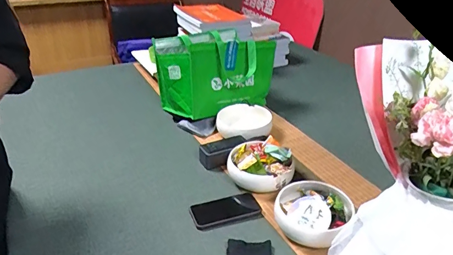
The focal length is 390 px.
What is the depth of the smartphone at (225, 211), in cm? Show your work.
Edges: (193, 219), (257, 203)
Physical size across the line of sight ≈ 14.5 cm
Apparent size = √((257 - 193)² + (219 - 203)²) = 66 px
Depth = focal length × physical size / apparent size = 390 × 14.5 / 66 = 85.7 cm
